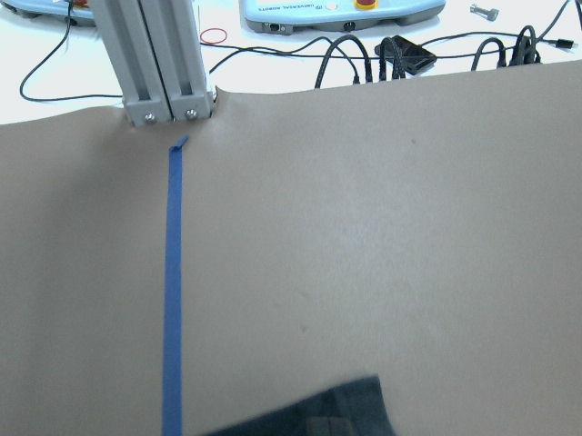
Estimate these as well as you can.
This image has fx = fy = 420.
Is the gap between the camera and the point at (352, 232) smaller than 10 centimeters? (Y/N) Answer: N.
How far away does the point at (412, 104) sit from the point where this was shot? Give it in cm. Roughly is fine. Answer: 36 centimeters.
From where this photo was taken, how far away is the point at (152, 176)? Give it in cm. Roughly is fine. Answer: 31 centimeters.
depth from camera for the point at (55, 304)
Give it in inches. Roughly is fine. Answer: 10 inches.
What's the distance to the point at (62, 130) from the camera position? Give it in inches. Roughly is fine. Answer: 13 inches.
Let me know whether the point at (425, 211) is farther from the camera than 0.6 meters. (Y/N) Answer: N.
